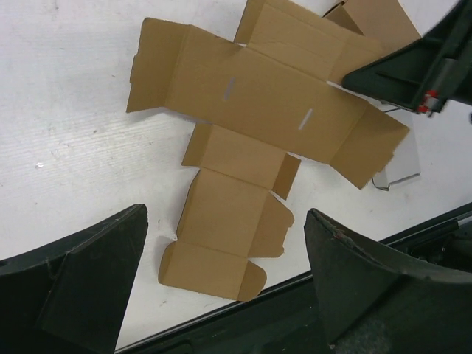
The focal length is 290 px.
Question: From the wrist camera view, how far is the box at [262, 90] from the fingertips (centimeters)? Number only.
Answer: 22.6

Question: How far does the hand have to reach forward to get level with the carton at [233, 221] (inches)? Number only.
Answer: 4.5

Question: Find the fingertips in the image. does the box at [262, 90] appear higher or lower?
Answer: higher

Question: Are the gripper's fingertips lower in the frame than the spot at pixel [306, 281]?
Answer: no

